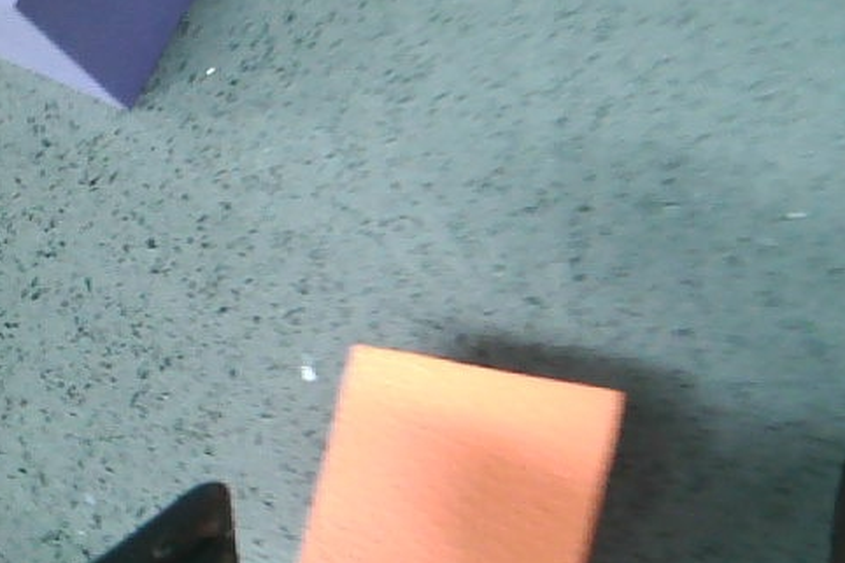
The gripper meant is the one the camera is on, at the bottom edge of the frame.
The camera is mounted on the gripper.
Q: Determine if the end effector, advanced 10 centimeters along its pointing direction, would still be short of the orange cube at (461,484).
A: Nope
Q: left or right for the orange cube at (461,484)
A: Left
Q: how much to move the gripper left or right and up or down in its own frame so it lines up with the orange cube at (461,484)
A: 1.6 centimeters left and 2.8 centimeters down
